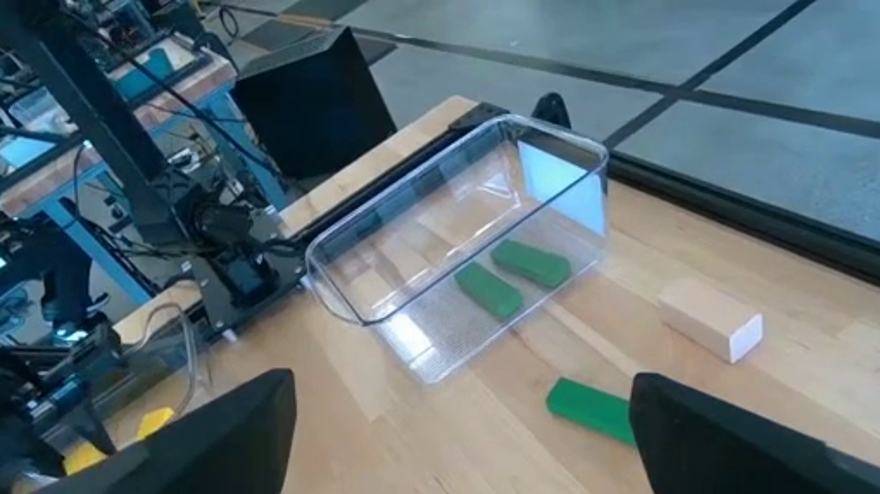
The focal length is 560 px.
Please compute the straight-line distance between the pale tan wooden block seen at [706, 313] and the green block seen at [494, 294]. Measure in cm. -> About 15.3 cm.
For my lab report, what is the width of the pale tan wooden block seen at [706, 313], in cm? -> About 3.8 cm.
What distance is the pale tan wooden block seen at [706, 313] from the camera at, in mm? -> About 379 mm.
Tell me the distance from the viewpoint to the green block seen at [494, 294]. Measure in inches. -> About 17.6 in.
